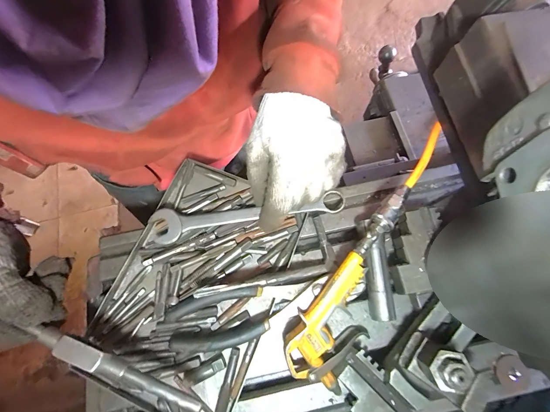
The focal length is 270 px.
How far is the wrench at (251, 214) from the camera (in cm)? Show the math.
Edges: (157, 232), (342, 196)
Actual span across the line of sight ≈ 21.3 cm
Span in pixels = √((342 - 157)² + (232 - 196)²) = 188 px
Depth = focal length × actual span / span in pixels = 270 × 21.3 / 188 = 30.6 cm
